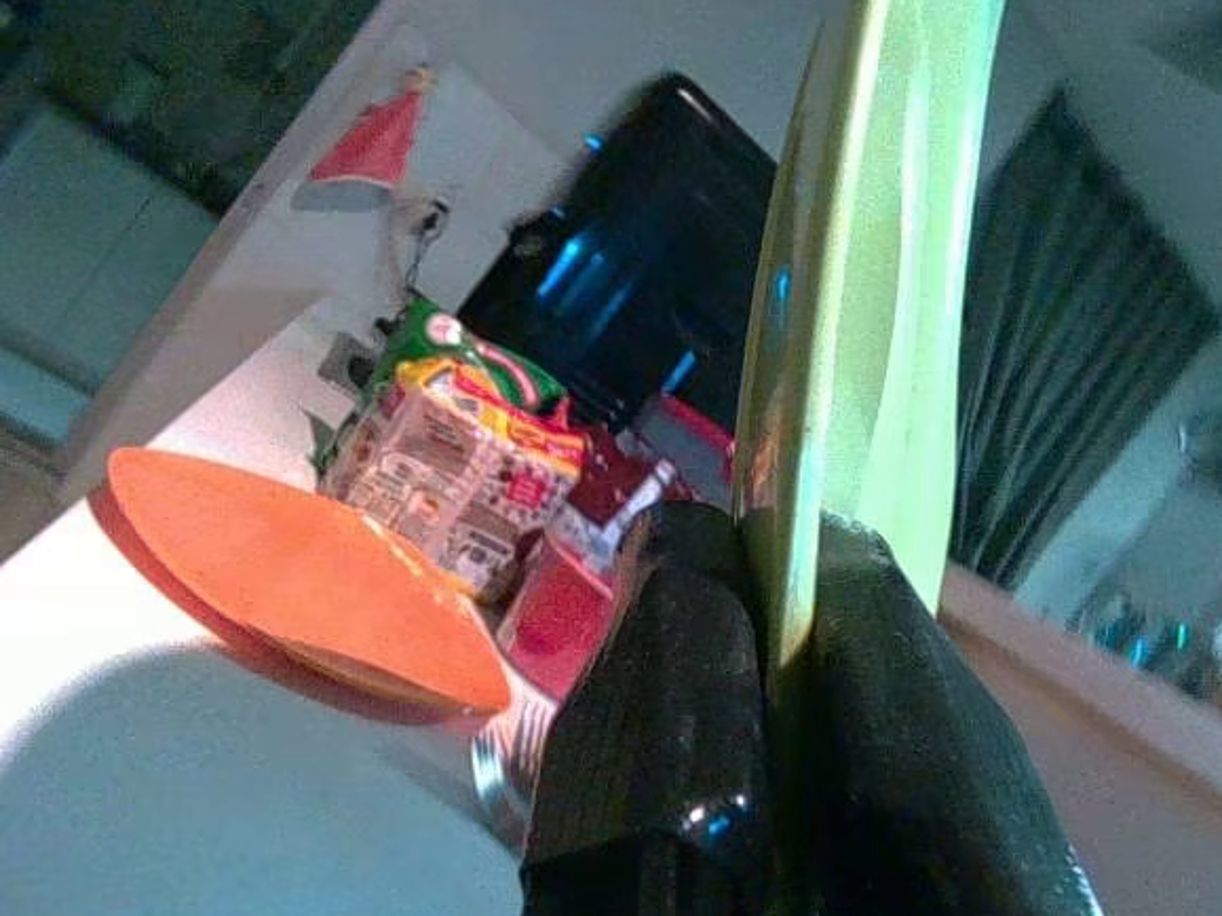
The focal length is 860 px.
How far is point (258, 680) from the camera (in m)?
0.34
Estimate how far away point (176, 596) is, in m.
0.36
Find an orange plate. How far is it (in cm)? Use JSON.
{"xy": [283, 560], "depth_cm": 47.0}
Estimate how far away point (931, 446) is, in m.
0.18
